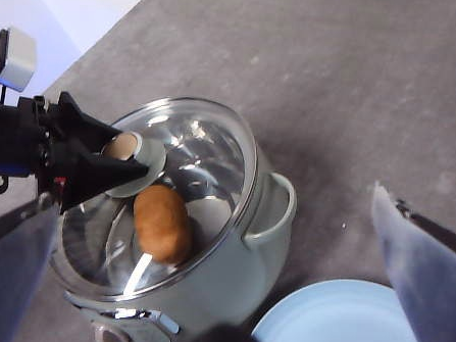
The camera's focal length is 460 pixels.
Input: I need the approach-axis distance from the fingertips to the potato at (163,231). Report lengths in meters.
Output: 0.275 meters
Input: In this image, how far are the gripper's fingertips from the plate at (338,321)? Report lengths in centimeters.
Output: 36.3 centimeters
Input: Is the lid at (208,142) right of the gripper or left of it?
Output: Left
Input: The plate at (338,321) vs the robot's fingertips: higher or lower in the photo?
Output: Lower
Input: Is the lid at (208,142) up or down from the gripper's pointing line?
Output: Down
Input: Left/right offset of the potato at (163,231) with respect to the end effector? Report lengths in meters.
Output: 0.054 meters left
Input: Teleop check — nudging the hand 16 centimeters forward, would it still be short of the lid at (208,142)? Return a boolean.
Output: True
